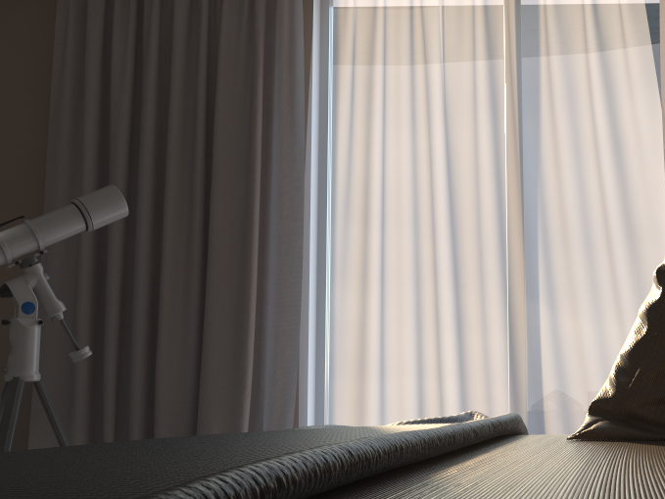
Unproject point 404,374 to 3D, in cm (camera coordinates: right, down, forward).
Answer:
(28, 49, 337)

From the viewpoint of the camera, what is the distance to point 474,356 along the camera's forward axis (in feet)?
10.7

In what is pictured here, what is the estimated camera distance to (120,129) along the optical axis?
11.9 feet

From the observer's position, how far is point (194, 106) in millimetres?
3660

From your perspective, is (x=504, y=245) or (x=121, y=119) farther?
(x=121, y=119)

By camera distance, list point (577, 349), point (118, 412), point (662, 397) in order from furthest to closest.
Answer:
1. point (118, 412)
2. point (577, 349)
3. point (662, 397)

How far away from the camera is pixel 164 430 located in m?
3.31

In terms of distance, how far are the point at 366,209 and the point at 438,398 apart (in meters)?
0.81

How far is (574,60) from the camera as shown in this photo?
3427 millimetres

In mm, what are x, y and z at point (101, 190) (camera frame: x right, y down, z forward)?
(-766, -195, 3112)

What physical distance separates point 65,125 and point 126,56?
37cm

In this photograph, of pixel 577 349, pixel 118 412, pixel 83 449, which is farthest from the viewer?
pixel 118 412

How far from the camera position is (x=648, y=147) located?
3.35 metres

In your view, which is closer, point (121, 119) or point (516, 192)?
point (516, 192)

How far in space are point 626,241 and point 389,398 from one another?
1132mm

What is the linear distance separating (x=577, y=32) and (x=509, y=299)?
1.13 m

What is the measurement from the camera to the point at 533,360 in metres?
3.26

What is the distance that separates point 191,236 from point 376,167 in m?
0.78

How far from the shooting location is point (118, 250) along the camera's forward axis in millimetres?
3543

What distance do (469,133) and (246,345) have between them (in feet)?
3.93

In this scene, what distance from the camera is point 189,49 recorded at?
3.72 meters

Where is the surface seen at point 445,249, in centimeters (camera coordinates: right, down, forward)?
(45, 0, 347)
